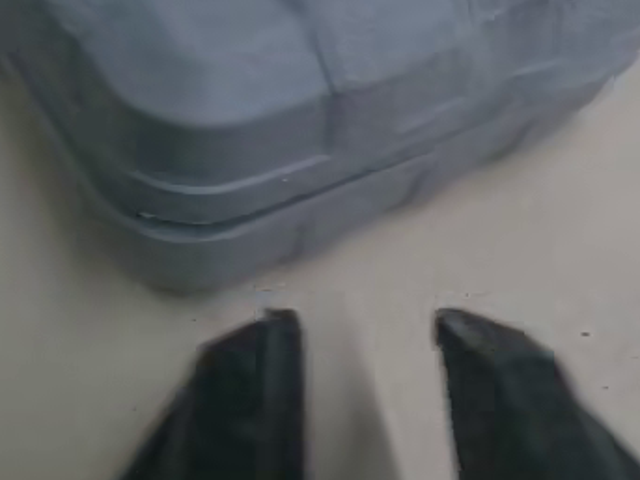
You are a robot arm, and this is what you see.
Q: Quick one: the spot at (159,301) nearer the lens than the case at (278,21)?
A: nope
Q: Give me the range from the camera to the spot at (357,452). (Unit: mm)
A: 111 millimeters from the camera.
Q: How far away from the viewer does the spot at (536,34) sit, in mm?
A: Roughly 114 millimeters.
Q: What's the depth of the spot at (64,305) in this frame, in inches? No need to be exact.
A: 5 inches.
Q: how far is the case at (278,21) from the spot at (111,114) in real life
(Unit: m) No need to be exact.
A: About 0.02 meters, straight-line.
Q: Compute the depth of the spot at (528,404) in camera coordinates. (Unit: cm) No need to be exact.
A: Depth: 7 centimeters.
